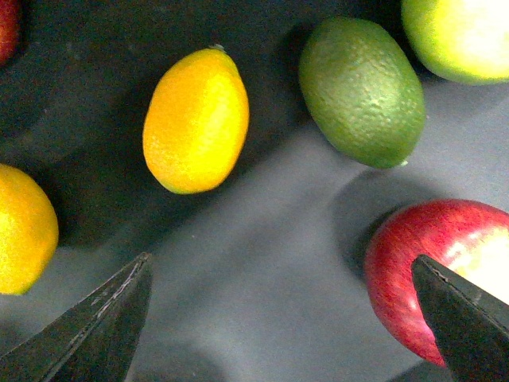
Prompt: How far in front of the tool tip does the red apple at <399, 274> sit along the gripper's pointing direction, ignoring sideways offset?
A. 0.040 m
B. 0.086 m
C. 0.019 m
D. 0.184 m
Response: A

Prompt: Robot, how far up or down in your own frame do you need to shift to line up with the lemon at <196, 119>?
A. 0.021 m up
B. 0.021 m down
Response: A

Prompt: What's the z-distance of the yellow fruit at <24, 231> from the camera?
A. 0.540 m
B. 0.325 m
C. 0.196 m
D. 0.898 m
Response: C

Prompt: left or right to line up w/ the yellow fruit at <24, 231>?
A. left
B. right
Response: A

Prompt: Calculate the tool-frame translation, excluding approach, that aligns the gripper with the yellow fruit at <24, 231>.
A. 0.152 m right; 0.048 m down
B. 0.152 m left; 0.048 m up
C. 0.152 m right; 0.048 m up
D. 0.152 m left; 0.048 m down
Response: D

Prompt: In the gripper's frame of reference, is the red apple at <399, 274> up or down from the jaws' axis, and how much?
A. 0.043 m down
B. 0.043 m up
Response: A

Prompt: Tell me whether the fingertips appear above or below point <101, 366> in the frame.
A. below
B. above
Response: B

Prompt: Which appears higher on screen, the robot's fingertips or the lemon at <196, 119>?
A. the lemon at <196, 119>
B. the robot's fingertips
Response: A

